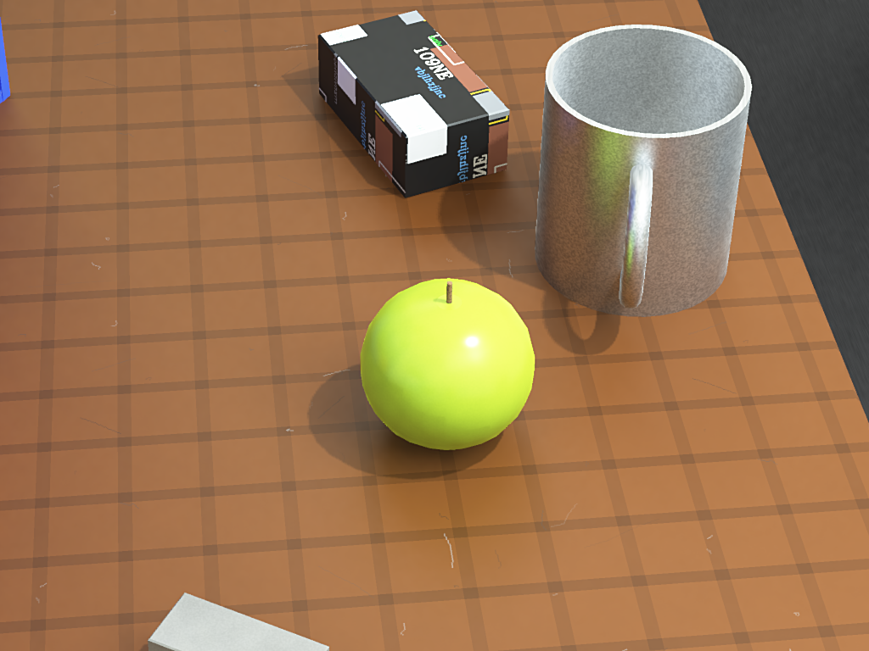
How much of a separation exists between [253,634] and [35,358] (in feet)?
0.716

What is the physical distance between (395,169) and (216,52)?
0.155 meters

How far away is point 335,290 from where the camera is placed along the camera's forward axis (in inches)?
38.89

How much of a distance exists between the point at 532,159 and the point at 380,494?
0.252 m

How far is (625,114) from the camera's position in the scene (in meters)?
1.011

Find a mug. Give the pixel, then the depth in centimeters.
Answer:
(636, 188), 90.8 centimeters

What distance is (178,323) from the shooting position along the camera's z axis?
0.967 metres

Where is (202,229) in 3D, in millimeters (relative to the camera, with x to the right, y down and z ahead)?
(-111, -46, 1022)

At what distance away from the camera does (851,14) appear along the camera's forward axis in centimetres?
276.0

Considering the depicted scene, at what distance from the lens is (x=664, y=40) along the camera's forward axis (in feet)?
3.227

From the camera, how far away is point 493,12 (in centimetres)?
117.9

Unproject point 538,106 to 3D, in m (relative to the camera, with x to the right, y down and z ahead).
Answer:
(0.054, -0.114, 1.108)

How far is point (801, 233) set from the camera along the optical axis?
2.396m

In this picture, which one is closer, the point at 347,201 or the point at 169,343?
the point at 169,343

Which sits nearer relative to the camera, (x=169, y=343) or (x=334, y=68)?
(x=169, y=343)

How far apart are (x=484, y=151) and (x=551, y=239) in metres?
0.089

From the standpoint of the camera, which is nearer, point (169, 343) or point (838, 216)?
point (169, 343)

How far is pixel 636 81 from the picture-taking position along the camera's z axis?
100.0 cm
